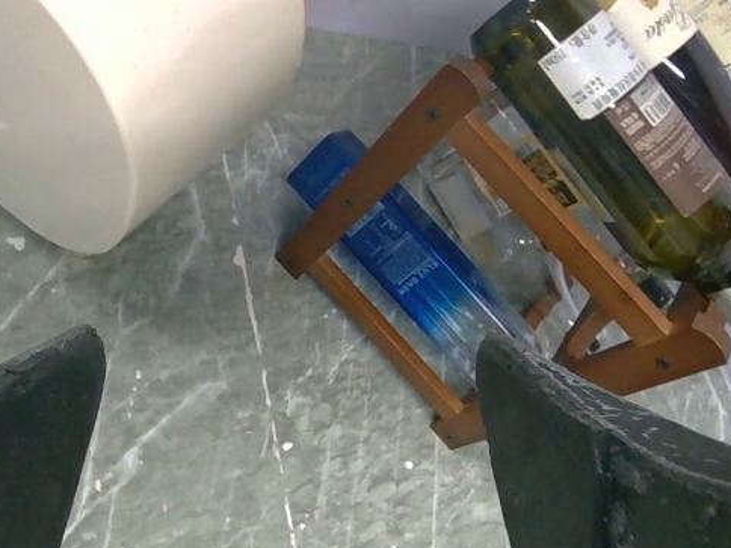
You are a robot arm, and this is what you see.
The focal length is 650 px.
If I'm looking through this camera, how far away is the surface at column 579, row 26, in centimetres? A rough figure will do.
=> about 37 centimetres
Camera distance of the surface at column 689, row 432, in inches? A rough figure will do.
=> about 4 inches
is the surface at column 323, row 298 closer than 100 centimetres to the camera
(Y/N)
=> Y
